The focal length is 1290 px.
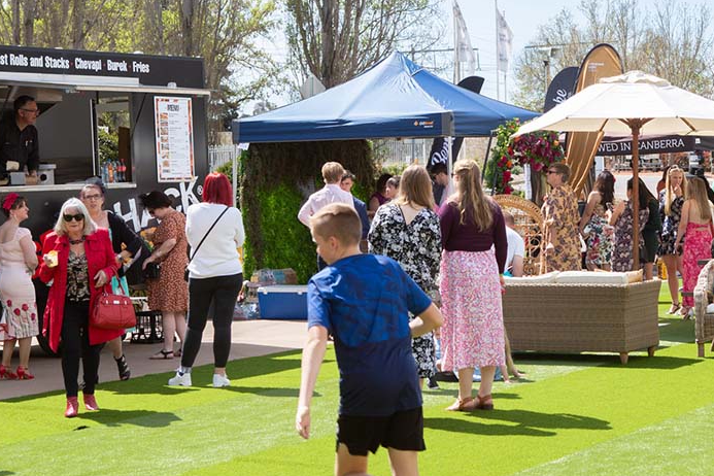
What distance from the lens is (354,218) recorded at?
470 cm

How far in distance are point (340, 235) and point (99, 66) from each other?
30.3ft

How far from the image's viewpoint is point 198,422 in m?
9.23

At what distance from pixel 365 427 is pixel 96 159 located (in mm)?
11116

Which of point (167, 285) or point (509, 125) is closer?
point (167, 285)

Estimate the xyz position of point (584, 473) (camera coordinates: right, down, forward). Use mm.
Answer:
(1256, 1301, 7051)

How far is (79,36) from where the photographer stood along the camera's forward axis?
27.5 m

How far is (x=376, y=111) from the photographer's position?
1574 centimetres

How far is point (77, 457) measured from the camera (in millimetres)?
8160

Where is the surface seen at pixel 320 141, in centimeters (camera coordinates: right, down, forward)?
(-49, -132, 1769)

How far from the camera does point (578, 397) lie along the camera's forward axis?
9717 millimetres

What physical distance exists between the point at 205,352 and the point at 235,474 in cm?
585

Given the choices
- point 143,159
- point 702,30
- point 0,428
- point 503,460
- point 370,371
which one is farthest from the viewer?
point 702,30

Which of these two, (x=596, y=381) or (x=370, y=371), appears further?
(x=596, y=381)

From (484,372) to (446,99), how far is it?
7348mm

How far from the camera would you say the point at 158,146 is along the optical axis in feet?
46.5

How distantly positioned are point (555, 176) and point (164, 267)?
13.9ft

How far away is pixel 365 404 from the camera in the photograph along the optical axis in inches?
184

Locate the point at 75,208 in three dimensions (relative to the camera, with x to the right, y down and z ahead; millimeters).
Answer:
(-2030, -214, 9511)

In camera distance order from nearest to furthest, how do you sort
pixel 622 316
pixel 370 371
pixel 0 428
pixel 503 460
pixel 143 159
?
1. pixel 370 371
2. pixel 503 460
3. pixel 0 428
4. pixel 622 316
5. pixel 143 159

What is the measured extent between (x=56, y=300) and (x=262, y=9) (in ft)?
114

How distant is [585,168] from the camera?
18.4 meters

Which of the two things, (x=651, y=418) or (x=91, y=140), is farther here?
(x=91, y=140)
